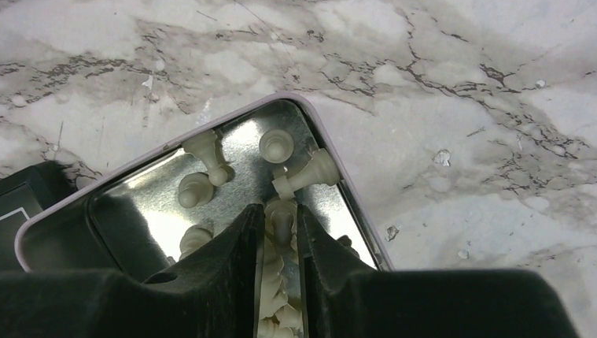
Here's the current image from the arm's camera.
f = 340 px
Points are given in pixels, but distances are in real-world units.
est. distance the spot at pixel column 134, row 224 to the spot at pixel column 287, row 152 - 8 centimeters
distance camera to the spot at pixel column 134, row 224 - 16 centimeters
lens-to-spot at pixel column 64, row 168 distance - 16 centimeters
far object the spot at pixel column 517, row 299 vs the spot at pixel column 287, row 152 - The spot at pixel column 287, row 152
